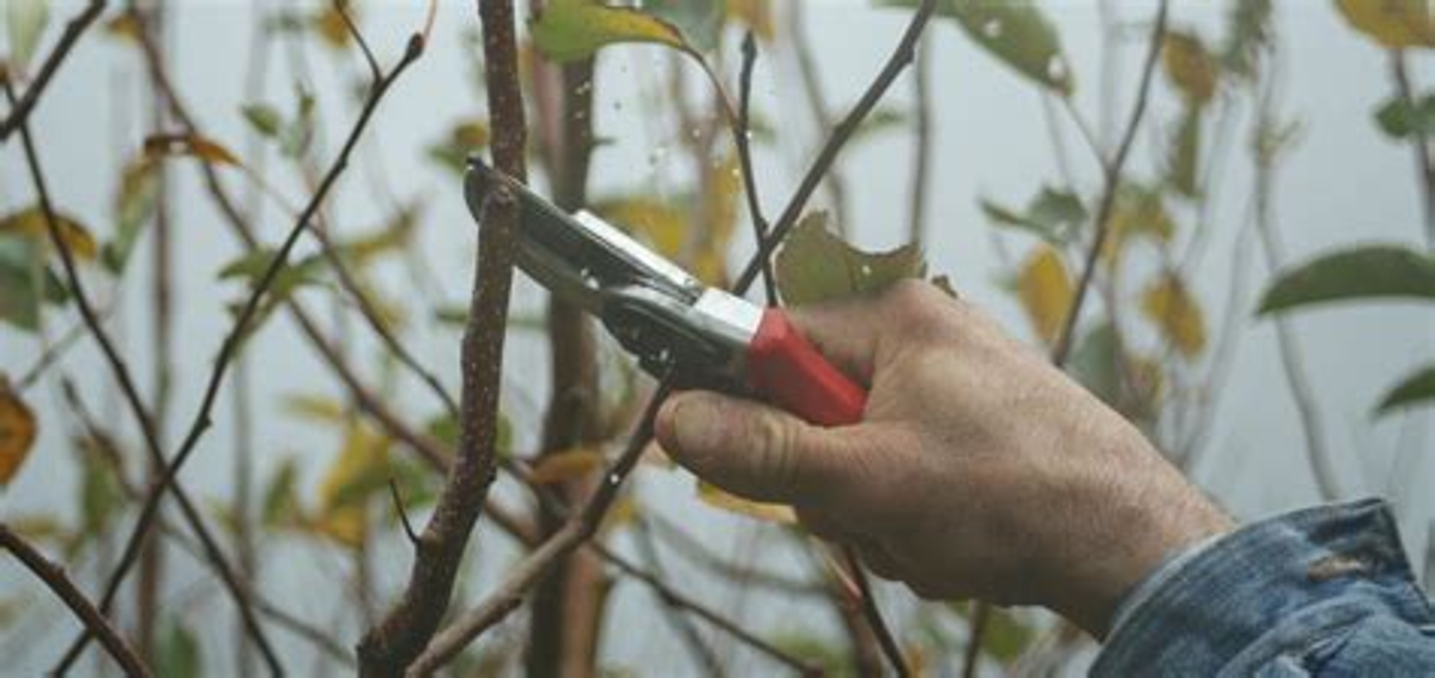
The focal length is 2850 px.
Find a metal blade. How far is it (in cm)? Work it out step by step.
Location: (576, 246)
Opposite edges: (464, 189), (694, 301)
Size in the image = sqrt((694 - 464)^2 + (301 - 189)^2) = 256 px
True size: about 7.3 cm
Depth = focal length * true size / size in the image = 2850 * 7.3 / 256 = 81.3 cm
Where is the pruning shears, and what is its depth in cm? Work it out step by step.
Location: (670, 310)
Opposite edges: (464, 189), (858, 419)
Size in the image = sqrt((858 - 464)^2 + (419 - 189)^2) = 456 px
True size: about 13.0 cm
Depth = focal length * true size / size in the image = 2850 * 13.0 / 456 = 81.2 cm
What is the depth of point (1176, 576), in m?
0.831
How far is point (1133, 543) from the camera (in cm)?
83.5
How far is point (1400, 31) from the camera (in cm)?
101.7
